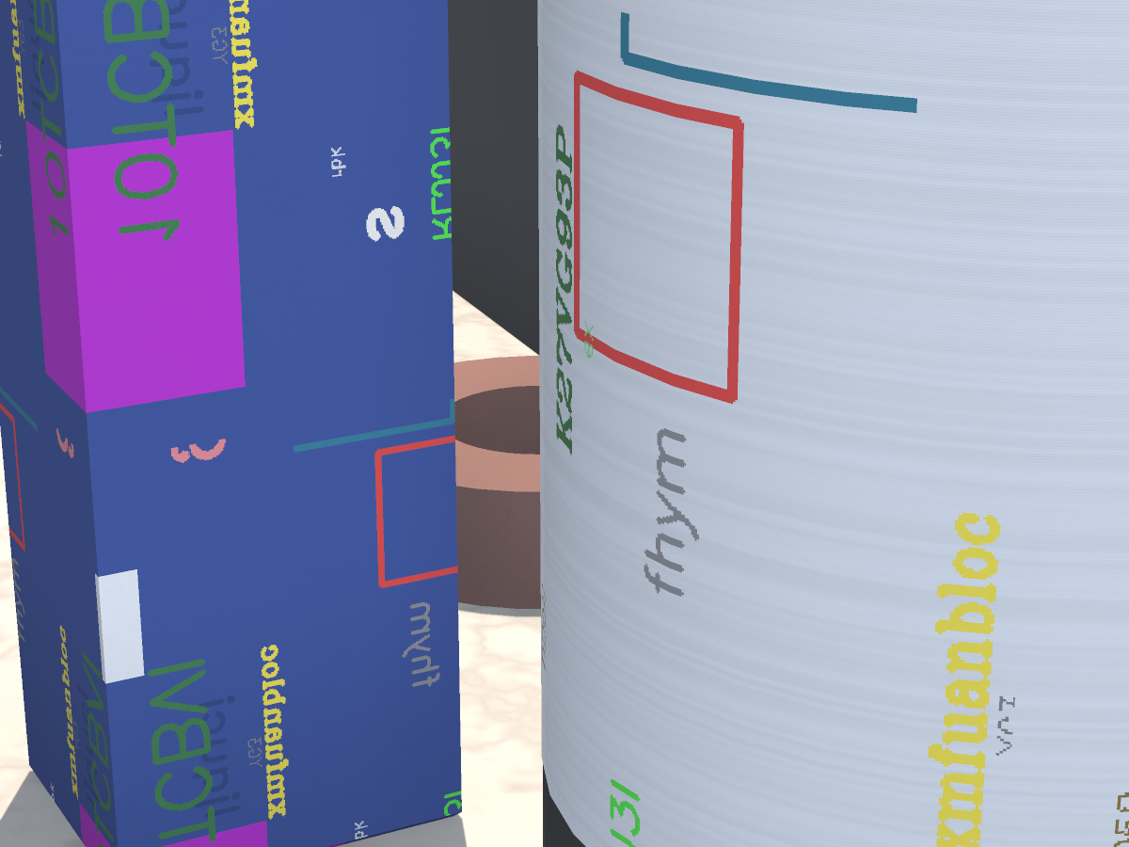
1. From where this photo was taken, how far away is the spot at pixel column 818, row 844 in cm? Roughly is fine.
20
2. what depth is the spot at pixel column 1126, row 89 at
Report lengths in cm. Roughly is fine.
18
3. Please estimate how far the spot at pixel column 307, row 815 lies from the spot at pixel column 818, row 844. Report lengths in cm. Roughly is fine.
11
4. How far apart, point to point, are the spot at pixel column 319, row 270 and the spot at pixel column 461, row 400 in cm? Roughly is fine.
13
5. From this vantage point, how far off is the spot at pixel column 461, row 400 in cm? Roughly is fine.
40
6. What is the Euclidean distance between the spot at pixel column 428, row 449 and the spot at pixel column 1126, row 89 in cm? Roughly is fine.
13
7. Camera distance of the spot at pixel column 1083, row 295 in cm? Roughly is fine.
18
